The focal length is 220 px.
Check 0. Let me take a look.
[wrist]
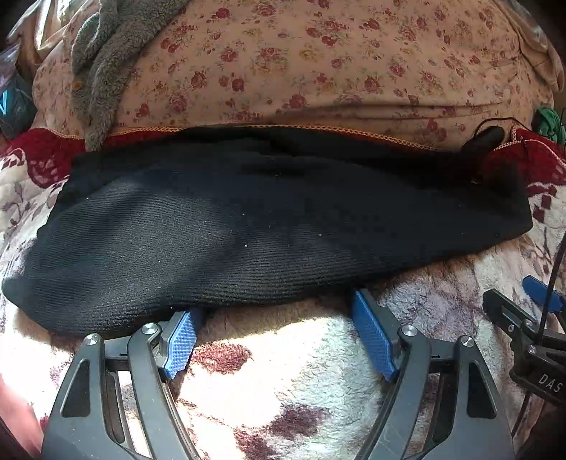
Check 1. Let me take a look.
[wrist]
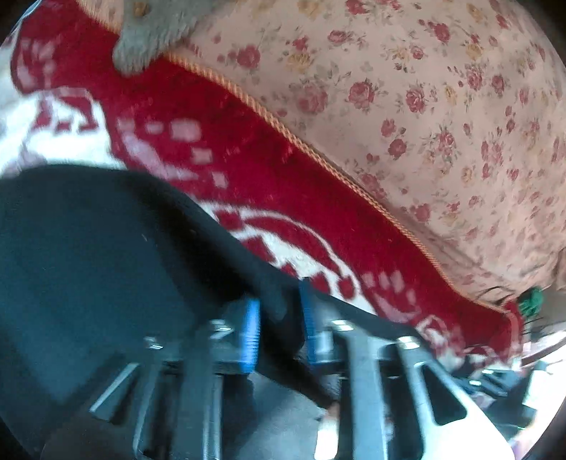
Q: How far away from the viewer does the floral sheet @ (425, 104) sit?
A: 17.0cm
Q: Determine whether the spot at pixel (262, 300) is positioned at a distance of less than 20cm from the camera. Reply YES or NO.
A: YES
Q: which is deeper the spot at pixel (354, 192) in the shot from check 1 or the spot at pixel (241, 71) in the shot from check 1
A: The spot at pixel (354, 192) in the shot from check 1
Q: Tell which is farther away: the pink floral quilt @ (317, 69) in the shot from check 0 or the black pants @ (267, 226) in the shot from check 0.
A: The pink floral quilt
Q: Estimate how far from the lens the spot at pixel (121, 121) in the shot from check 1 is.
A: 13.1cm
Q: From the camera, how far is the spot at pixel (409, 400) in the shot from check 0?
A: 4.0cm
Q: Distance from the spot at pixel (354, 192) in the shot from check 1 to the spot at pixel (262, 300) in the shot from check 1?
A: 17.3cm
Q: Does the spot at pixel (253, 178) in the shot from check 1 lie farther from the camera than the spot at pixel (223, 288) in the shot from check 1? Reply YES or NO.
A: YES
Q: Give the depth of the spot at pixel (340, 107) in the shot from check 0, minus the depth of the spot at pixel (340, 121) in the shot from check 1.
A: 7.8cm
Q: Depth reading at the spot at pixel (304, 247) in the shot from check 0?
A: 11.7cm
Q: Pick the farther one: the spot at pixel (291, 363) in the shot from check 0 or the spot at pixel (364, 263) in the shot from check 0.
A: The spot at pixel (364, 263) in the shot from check 0
